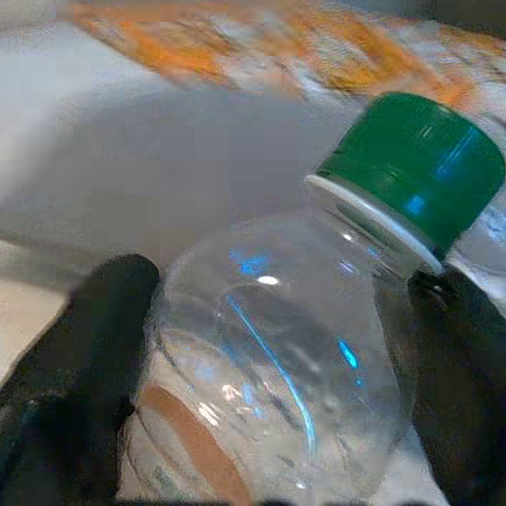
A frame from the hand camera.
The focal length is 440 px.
the green cap near <418, 167> - width = 0.028 metres
depth at the green cap near <418, 167> = 0.074 metres
